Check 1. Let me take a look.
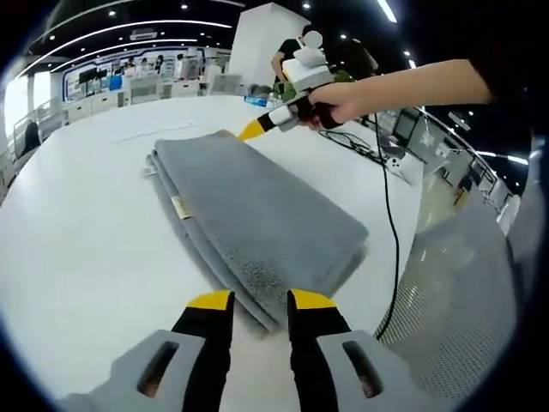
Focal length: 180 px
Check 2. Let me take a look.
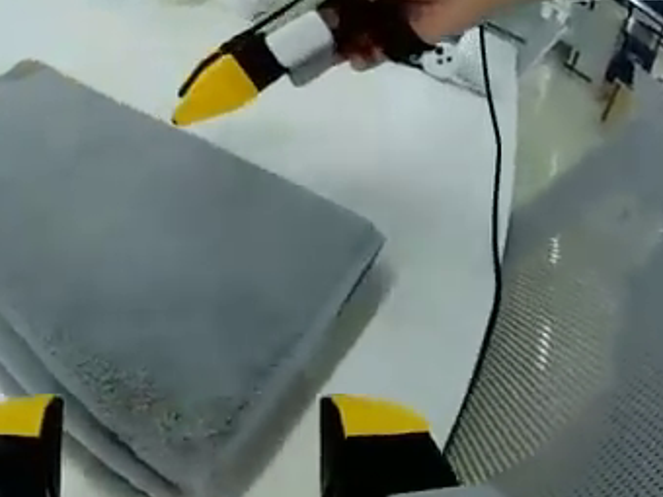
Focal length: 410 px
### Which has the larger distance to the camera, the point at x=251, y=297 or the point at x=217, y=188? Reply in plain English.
Farther: the point at x=217, y=188

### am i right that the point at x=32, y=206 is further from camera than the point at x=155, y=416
yes

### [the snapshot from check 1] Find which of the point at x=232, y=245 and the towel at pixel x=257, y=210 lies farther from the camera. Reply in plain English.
The towel at pixel x=257, y=210 is more distant.

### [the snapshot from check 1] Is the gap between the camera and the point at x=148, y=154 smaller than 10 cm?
no

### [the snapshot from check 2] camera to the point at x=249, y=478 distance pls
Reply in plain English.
Roughly 14.2 cm from the viewpoint.

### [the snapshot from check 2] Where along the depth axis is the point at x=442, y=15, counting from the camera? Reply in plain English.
Depth: 21.3 cm.

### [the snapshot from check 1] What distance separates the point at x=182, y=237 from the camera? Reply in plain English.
Approximately 17.9 cm.

